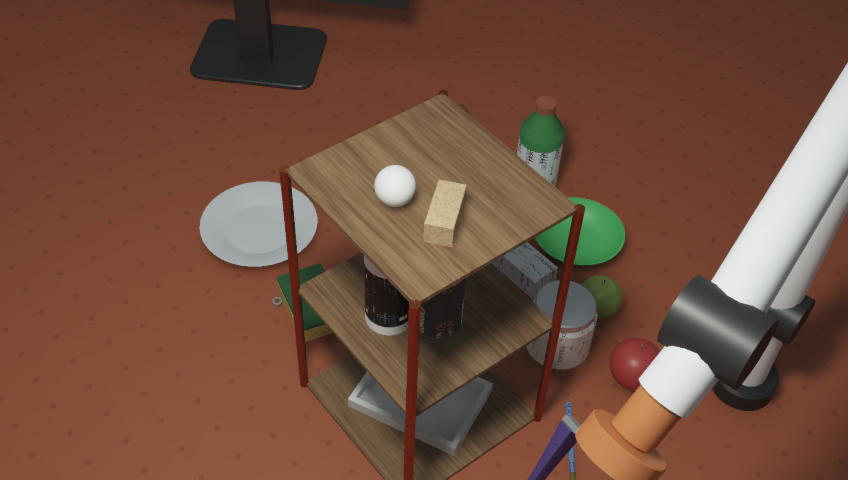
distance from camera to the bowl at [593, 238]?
around 1.61m
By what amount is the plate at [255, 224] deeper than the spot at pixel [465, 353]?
around 0.40m
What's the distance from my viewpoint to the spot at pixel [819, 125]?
around 0.91m
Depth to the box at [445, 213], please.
around 1.05m
